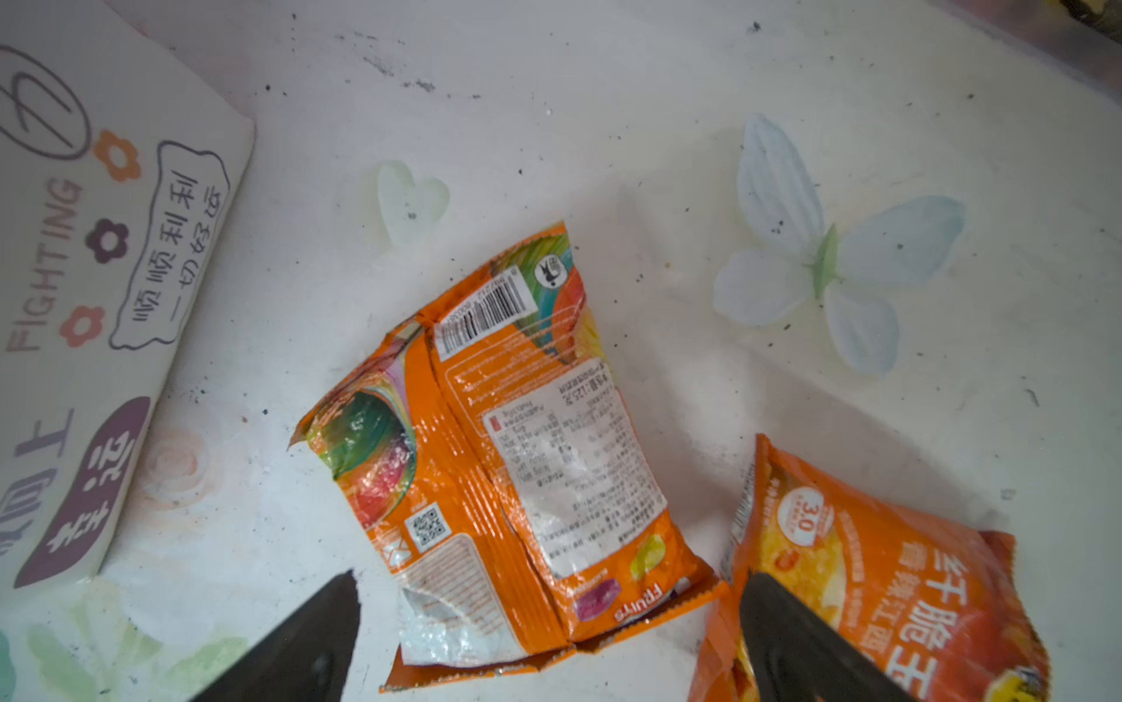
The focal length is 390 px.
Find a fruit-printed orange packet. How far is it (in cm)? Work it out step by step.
Position in the image: (473, 437)
Endpoints: (413, 315), (563, 656)
Size in pixels = √((563 − 413)² + (656 − 315)²) = 373 px
Physical size ≈ 12.0 cm
Depth = focal length × physical size ÷ size in pixels = 390 × 12.0 ÷ 373 = 12.5 cm
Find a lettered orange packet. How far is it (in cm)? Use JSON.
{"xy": [906, 578], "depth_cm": 14.1}
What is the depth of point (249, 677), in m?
0.063
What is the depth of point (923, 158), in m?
0.173
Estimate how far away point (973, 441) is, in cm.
17.8
